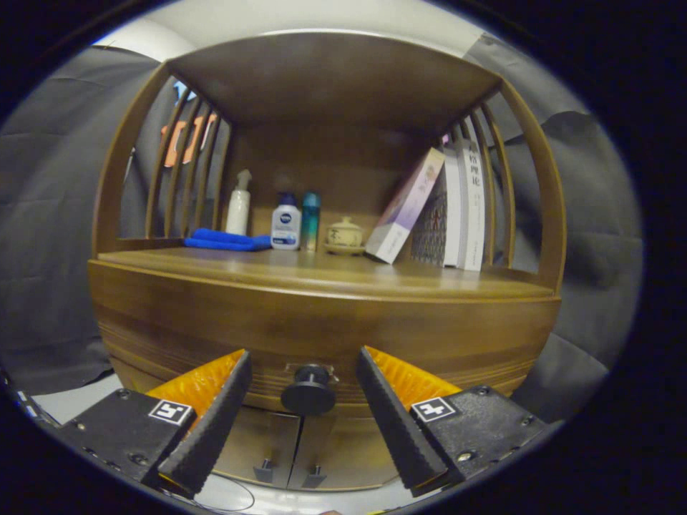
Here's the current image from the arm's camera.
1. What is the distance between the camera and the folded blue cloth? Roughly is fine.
Roughly 14 in from the viewpoint.
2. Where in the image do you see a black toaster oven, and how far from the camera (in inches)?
I don't see any black toaster oven in this image.
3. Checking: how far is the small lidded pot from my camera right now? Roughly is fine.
Roughly 17 in from the viewpoint.
